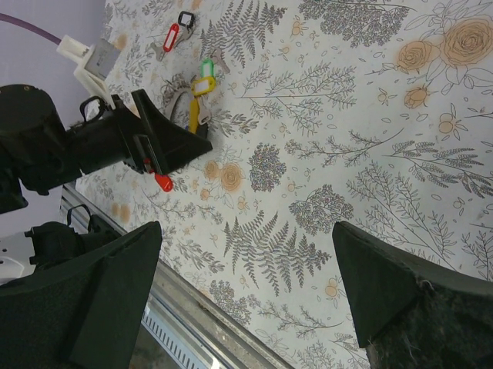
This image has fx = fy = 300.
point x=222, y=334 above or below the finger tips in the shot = Below.
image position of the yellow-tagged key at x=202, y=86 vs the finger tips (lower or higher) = Higher.
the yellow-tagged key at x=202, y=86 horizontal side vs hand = Left.
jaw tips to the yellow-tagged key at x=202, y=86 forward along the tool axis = 32 centimetres.
